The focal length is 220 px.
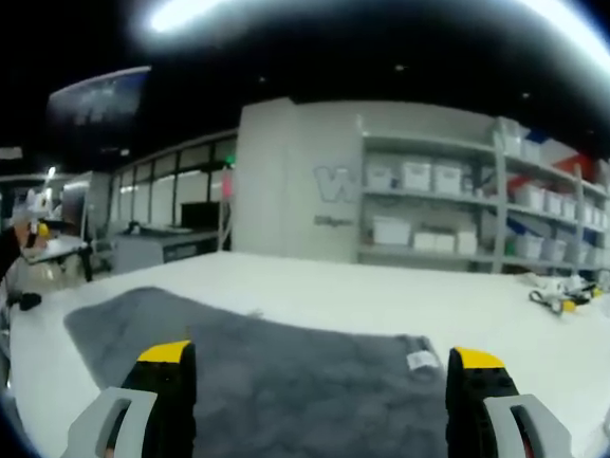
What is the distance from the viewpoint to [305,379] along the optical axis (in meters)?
0.24

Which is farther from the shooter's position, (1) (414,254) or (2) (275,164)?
(2) (275,164)

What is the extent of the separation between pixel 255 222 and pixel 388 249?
1698 mm

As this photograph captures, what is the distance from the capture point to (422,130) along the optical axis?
7.721ft

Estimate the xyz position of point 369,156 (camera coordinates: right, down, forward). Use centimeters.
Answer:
(76.6, -89.3, 254.4)

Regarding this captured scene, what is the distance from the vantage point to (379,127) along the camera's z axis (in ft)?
8.31

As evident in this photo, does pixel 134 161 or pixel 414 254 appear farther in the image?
pixel 134 161

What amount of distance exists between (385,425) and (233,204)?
9.729 ft

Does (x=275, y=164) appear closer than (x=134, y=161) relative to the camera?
Yes

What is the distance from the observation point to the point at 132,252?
2043 millimetres

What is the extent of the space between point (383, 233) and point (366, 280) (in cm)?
159.3

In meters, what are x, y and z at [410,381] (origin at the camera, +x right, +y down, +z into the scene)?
(0.138, 0.197, 0.220)

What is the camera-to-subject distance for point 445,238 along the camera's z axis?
2.03 meters

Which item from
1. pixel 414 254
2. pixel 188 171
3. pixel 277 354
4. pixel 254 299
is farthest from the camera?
pixel 188 171

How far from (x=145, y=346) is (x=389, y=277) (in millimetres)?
789

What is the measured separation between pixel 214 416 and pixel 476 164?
123.57 inches

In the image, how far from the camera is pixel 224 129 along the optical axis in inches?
141.44

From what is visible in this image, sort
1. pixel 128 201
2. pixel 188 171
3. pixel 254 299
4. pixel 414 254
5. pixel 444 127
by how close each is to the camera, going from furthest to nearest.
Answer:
1. pixel 128 201
2. pixel 188 171
3. pixel 444 127
4. pixel 414 254
5. pixel 254 299

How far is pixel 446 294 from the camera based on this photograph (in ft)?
1.89

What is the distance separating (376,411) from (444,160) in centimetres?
284.0

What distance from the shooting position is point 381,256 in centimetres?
250.8

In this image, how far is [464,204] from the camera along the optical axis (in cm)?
222.5

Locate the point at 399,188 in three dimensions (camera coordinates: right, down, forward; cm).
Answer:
(94.4, -42.0, 211.5)
